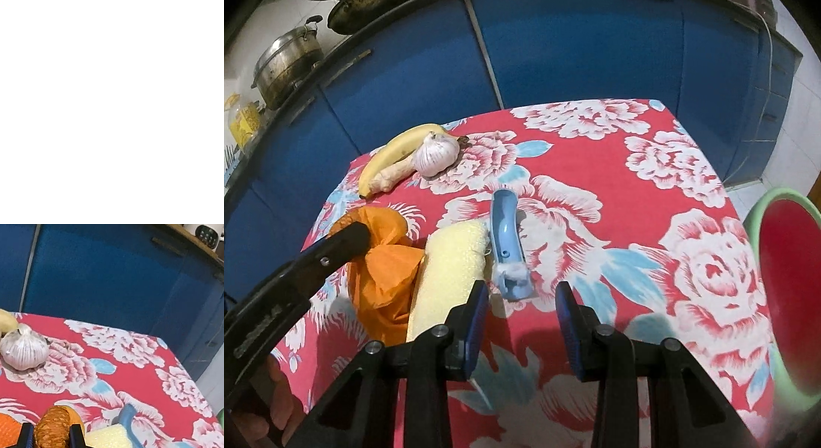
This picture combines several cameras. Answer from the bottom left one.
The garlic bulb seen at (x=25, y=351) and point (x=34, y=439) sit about 13 centimeters from each other.
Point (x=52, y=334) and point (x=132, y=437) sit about 19 centimeters from each other.
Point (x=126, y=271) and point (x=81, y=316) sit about 18 centimeters from each other.
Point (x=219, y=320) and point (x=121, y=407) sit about 99 centimeters from each other.
